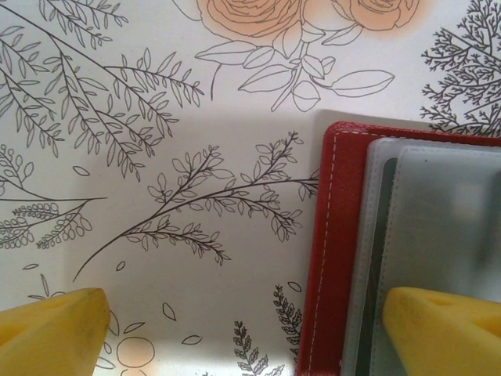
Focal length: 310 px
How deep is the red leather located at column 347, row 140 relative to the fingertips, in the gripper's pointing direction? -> Something like 22 millimeters.
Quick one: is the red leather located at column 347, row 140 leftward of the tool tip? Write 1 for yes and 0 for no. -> 0
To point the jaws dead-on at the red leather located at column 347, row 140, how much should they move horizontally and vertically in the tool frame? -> You'd move 27 millimeters to the right and 44 millimeters up.
